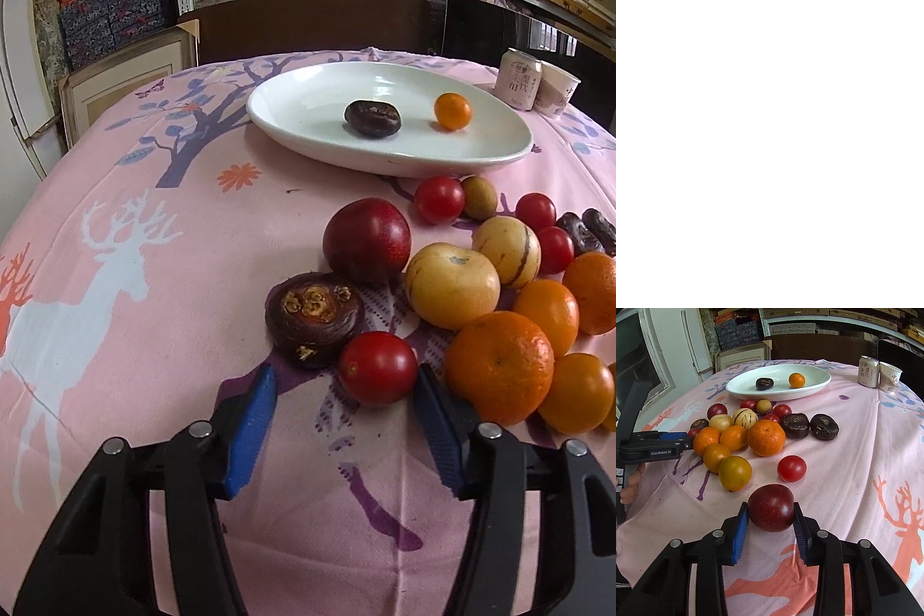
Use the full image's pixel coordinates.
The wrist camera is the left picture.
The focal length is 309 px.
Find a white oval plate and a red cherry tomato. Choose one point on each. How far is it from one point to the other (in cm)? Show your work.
White oval plate: at (298, 100), depth ≈ 26.2 cm
Red cherry tomato: at (377, 366), depth ≈ 10.3 cm
Gap in the image plane ≈ 22.7 cm
Depth gap = 26.2 - 10.3 = 15.9 cm
Straight-line distance = sqrt(gap in the image plane^2 + depth gap^2) = sqrt(22.7^2 + 15.9^2) = 27.7 cm
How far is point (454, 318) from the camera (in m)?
0.118
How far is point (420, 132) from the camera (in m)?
0.242
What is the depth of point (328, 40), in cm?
79.5
